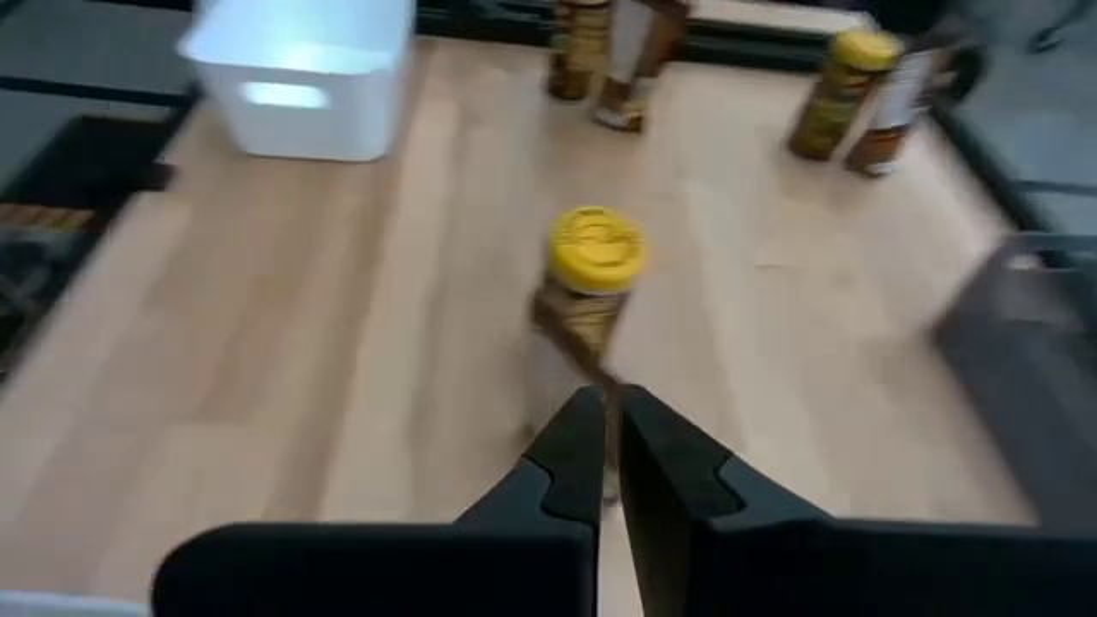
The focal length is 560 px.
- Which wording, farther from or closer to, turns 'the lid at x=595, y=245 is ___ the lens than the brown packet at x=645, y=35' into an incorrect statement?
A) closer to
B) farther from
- B
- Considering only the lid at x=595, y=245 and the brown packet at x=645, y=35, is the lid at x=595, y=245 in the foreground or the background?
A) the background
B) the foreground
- B
